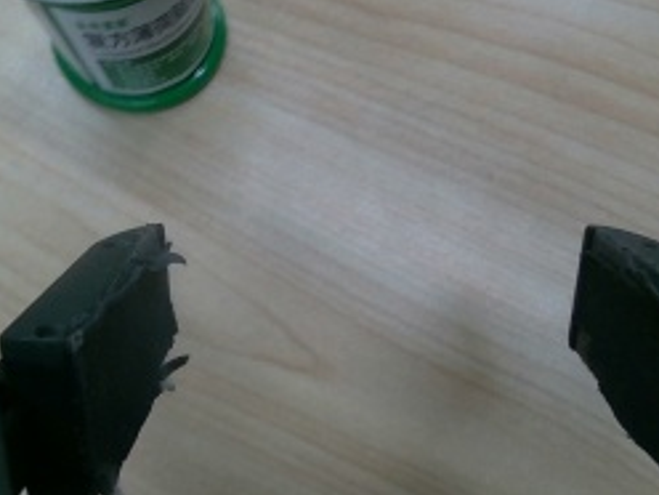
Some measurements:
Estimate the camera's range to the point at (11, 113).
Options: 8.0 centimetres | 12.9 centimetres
12.9 centimetres
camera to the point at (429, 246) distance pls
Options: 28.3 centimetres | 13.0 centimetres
13.0 centimetres
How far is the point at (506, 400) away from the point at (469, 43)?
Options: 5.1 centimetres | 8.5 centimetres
8.5 centimetres
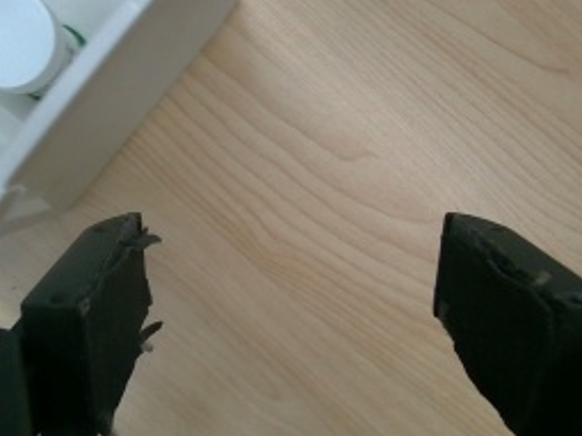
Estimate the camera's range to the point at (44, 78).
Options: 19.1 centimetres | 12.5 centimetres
19.1 centimetres
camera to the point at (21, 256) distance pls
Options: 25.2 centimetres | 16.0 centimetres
25.2 centimetres
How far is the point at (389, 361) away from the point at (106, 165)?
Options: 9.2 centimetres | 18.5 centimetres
18.5 centimetres
